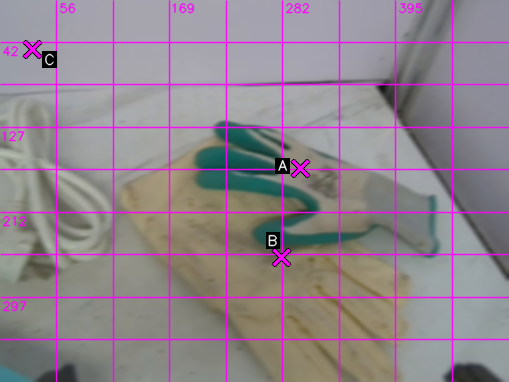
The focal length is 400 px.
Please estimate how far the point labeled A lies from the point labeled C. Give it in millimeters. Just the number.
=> 281
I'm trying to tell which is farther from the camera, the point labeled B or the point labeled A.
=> point labeled A
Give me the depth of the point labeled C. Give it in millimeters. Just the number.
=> 383
